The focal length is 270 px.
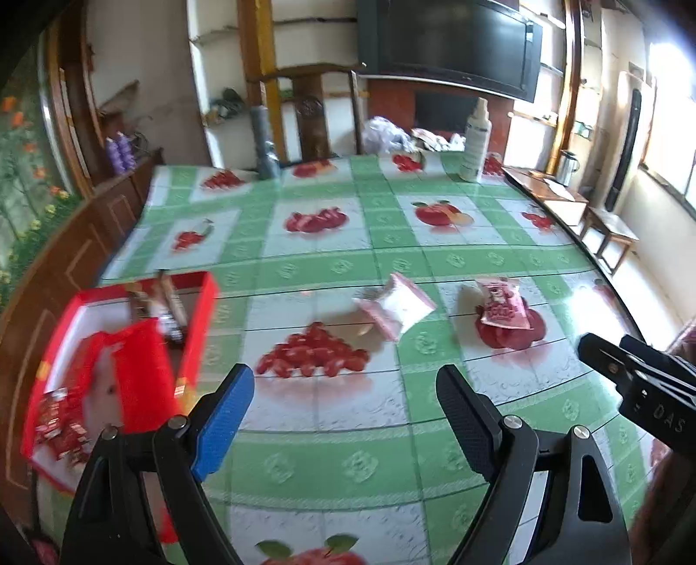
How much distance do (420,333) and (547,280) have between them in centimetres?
19.8

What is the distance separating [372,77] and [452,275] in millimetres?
1318

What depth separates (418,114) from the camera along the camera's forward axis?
129.0 cm

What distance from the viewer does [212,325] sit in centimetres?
24.3

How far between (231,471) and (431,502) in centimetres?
14.2

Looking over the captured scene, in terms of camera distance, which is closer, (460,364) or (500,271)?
(460,364)

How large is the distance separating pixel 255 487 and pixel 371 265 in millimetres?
241

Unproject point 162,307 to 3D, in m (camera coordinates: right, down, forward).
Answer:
(-0.161, 0.011, 0.198)

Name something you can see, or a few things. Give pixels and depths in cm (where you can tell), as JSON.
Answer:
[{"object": "white snack packet", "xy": [398, 307], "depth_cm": 22.8}, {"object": "pink snack packet", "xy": [505, 307], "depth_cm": 21.9}, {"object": "red box", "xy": [202, 322], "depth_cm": 22.8}, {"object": "bench", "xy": [611, 224]}]

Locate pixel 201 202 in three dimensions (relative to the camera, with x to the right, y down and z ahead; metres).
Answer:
(-0.276, -0.178, 0.442)

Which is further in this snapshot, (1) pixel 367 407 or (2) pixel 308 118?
(2) pixel 308 118

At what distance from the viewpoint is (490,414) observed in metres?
0.07

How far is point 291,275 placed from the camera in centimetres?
28.8

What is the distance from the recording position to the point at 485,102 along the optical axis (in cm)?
33.7

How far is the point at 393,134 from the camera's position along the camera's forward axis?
4.059 ft

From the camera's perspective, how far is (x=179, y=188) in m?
0.45

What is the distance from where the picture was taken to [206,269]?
303mm
